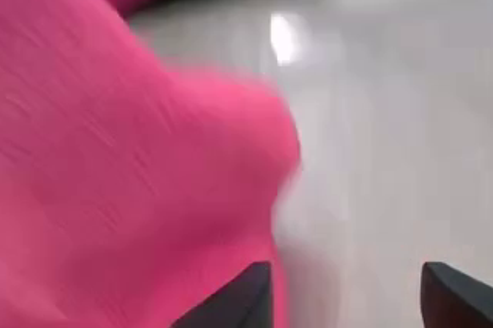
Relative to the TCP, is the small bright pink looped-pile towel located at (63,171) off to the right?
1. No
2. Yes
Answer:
1. No
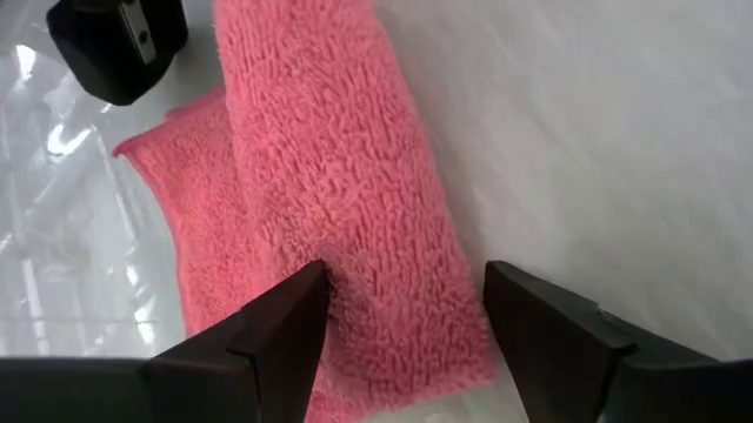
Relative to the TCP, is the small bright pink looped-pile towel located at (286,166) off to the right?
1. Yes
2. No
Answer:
2. No
